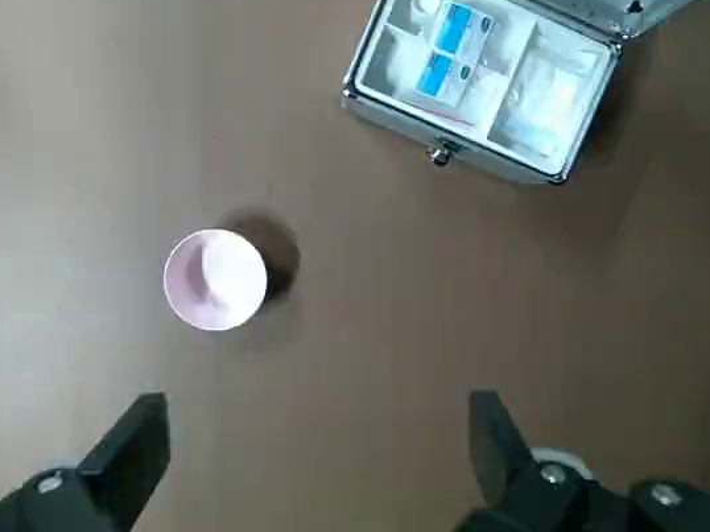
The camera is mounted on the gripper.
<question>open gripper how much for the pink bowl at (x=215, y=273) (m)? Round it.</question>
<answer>0.12</answer>
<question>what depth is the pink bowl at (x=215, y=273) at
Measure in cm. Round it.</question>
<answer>63</answer>
